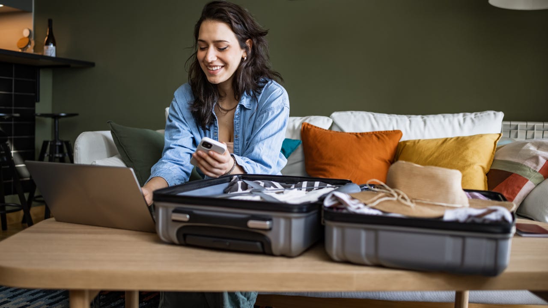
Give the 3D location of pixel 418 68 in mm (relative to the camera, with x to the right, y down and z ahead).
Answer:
(960, -569, 2982)

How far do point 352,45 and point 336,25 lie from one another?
192 millimetres

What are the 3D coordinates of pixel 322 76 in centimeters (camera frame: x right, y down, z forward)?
(35, -56, 324)

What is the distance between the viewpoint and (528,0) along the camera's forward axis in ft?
7.20

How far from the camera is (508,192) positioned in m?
1.77

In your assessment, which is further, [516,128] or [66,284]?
[516,128]

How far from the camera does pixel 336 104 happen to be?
3.21 meters

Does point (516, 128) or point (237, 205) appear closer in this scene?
point (237, 205)

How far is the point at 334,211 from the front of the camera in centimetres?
62

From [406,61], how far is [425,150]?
1.14 meters

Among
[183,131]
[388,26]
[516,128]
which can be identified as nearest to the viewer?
[183,131]

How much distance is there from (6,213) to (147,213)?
333 centimetres

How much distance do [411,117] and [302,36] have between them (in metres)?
1.24

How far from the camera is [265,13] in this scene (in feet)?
11.0

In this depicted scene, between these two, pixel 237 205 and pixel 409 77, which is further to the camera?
pixel 409 77

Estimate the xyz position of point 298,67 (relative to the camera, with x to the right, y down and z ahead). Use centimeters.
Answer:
(18, -64, 330)

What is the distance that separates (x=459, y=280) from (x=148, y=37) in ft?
11.7

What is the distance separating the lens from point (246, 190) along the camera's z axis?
0.87 meters

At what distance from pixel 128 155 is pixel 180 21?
188 cm

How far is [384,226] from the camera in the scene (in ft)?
1.94

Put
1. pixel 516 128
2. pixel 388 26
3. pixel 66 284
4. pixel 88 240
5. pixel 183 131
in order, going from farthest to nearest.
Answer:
pixel 388 26 > pixel 516 128 > pixel 183 131 > pixel 88 240 > pixel 66 284

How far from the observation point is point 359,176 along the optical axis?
2.08 m

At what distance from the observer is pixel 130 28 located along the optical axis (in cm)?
380
